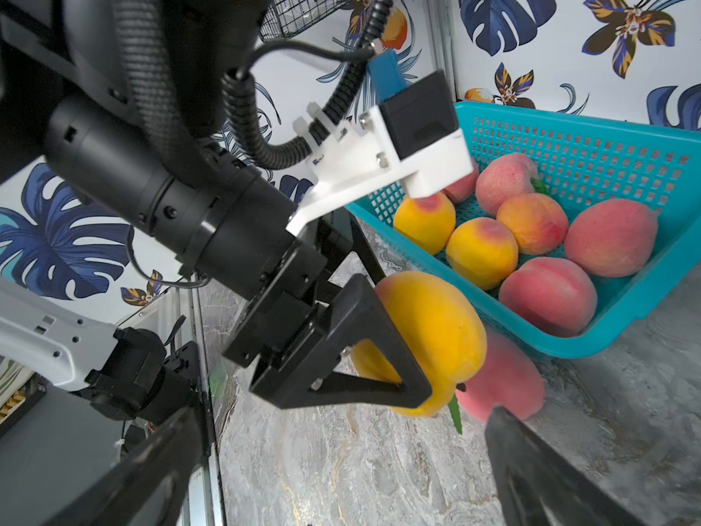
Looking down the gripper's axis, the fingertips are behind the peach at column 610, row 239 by 8in.
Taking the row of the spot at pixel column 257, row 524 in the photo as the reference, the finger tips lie above it.
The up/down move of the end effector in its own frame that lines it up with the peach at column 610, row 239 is 1in down.
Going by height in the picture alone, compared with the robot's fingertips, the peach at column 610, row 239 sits higher.
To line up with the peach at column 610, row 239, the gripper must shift right.
